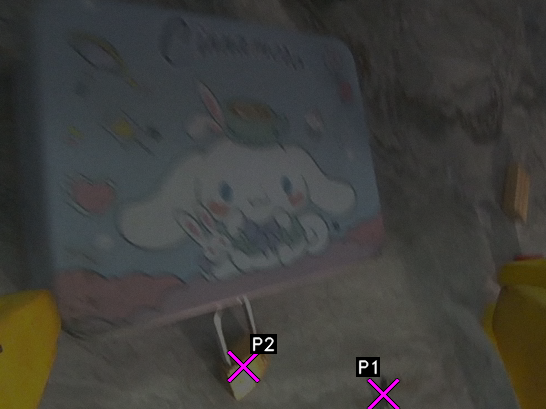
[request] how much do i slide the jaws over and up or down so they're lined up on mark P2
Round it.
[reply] left 2 centimetres, down 14 centimetres
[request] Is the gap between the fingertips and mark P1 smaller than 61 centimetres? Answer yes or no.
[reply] yes
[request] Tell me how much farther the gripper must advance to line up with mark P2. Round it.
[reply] roughly 9 centimetres
